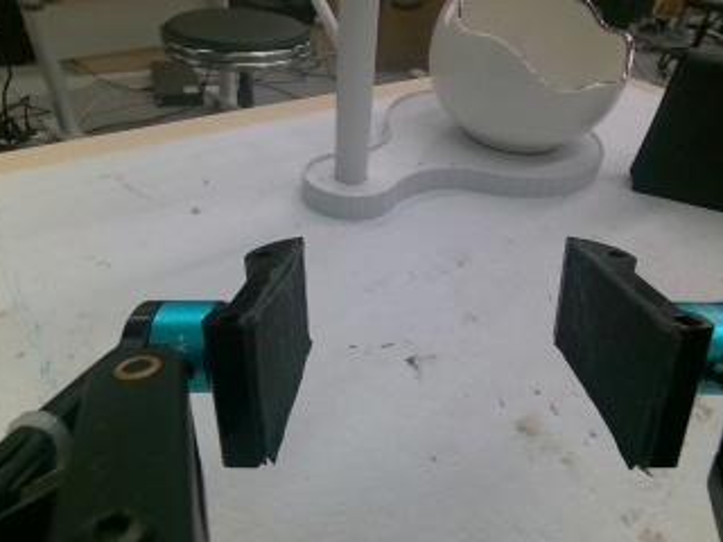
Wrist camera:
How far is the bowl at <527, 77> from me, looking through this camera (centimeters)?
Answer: 28.4 centimeters
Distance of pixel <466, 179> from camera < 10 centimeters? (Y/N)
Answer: N
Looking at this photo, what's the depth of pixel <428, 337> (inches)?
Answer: 8.5 inches
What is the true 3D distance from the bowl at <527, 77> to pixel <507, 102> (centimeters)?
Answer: 2.0 centimeters
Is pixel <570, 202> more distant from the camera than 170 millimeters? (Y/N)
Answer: Y
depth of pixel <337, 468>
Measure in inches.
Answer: 6.6 inches
